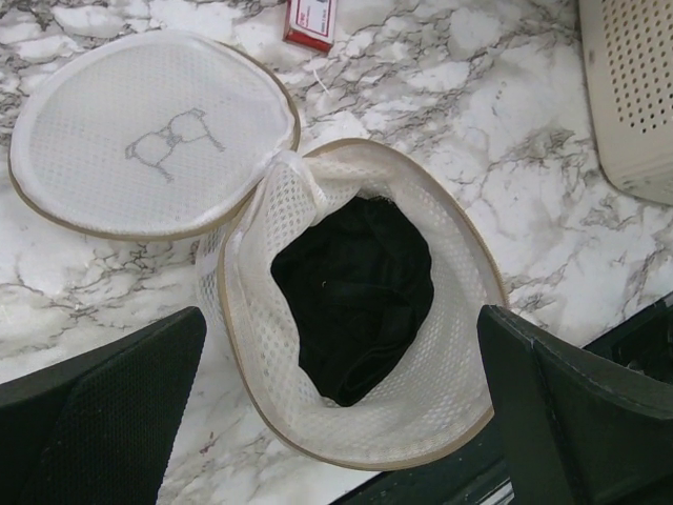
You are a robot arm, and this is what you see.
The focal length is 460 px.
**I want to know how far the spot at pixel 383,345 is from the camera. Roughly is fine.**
28 centimeters

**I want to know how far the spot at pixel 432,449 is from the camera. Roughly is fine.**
21 centimeters

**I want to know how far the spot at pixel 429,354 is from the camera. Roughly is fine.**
28 centimeters

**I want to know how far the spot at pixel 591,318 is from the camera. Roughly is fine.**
44 centimeters

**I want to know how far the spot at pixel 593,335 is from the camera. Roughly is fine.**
44 centimeters

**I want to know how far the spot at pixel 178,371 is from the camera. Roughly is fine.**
13 centimeters

